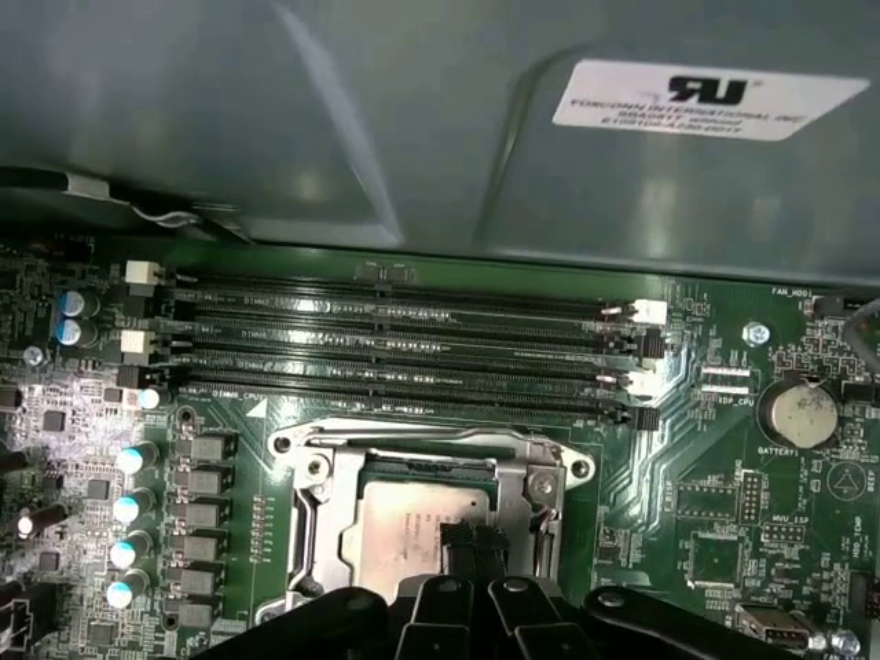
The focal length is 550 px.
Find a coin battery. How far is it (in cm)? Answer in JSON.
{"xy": [800, 410], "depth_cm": 16.3}
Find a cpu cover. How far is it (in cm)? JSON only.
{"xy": [510, 498], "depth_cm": 16.3}
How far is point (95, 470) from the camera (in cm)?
17.2
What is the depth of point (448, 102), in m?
0.068
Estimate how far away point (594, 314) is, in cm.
16.7
